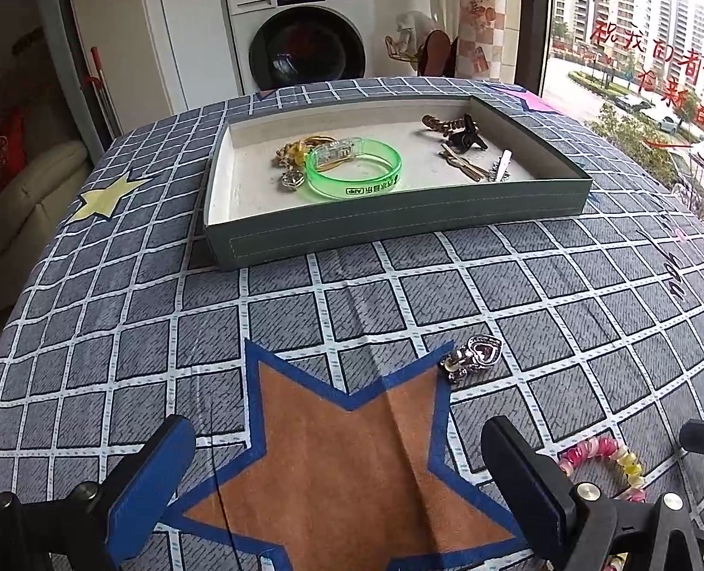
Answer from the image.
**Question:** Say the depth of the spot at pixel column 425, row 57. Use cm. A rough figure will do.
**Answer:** ~115 centimetres.

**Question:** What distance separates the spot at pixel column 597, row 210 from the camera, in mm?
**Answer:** ~252 millimetres.

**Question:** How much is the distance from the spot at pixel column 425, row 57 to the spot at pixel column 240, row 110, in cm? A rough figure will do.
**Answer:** ~105 centimetres.

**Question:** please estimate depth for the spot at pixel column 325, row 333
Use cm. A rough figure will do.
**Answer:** ~17 centimetres.

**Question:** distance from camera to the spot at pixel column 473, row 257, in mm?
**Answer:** ~208 millimetres.

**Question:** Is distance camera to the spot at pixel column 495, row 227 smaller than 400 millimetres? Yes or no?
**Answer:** Yes.

